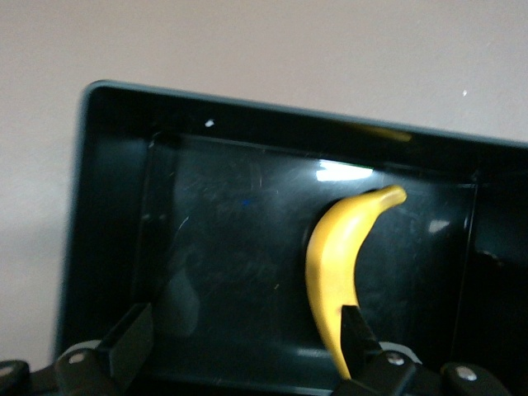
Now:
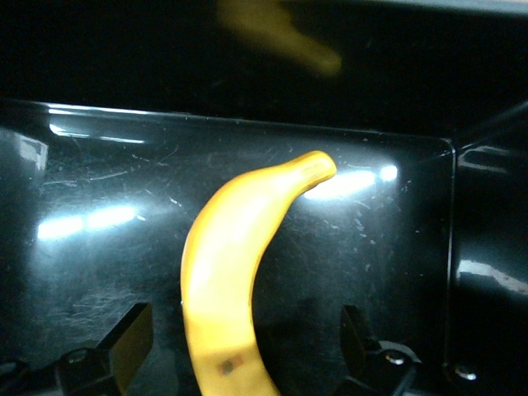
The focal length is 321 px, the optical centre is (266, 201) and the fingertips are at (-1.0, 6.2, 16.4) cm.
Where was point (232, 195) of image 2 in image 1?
[347, 211]
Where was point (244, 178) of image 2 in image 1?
[353, 202]
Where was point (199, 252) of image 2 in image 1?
[328, 241]
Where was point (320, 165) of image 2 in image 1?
[397, 195]
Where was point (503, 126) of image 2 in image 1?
[512, 178]
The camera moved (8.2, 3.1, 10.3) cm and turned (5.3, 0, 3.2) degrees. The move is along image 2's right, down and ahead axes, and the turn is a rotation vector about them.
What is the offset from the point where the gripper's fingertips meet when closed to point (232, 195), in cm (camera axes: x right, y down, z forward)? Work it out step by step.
Match in image 1: (347, 211)
Lens distortion: small
Without the rotation = (347, 211) rotated by (-5.3, 0, -3.2) degrees = (349, 236)
Disparity in x = 349 − 232 = 117 px
Pixels from centre = 349 − 266 = 83 px
Depth = (focal length × move right − pixels from centre × move ahead) / disparity = (321 × 8.2 − 83 × 10.3) / 117 = (2632.2 − 854.9) / 117 = 1777.3 / 117 = 15.2 cm
Right of the camera = (x − centre x) × depth / focal length = (232 − 266) × 15.2 / 321 = -1.6 cm
Down from the camera = (y − centre y) × depth / focal length = (195 − 201) × 15.2 / 321 = -0.3 cm
Offset = (right, down, depth) − fingertips = (-1.6, -0.3, 15.2) − (-1.0, 6.2, 16.4) = (-0.6, -6.5, -1.2) cm
Would closing now pinch that exact spot? no
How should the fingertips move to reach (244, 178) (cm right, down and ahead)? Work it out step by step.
Match in image 1: (353, 202)
Lens distortion: small
Without the rotation = (353, 202) rotated by (-5.3, 0, -3.2) degrees = (354, 227)
Disparity in x = 354 − 244 = 110 px
Pixels from centre = 354 − 266 = 88 px
Depth = (focal length × move right − pixels from centre × move ahead) / disparity = (321 × 8.2 − 88 × 10.3) / 110 = (2632.2 − 906.4) / 110 = 1725.8 / 110 = 15.7 cm
Right of the camera = (x − centre x) × depth / focal length = (244 − 266) × 15.7 / 321 = -1.1 cm
Down from the camera = (y − centre y) × depth / focal length = (178 − 201) × 15.7 / 321 = -1.1 cm
Offset = (right, down, depth) − fingertips = (-1.1, -1.1, 15.7) − (-1.0, 6.2, 16.4) = (-0.1, -7.3, -0.7) cm
Would closing now pinch that exact spot? no
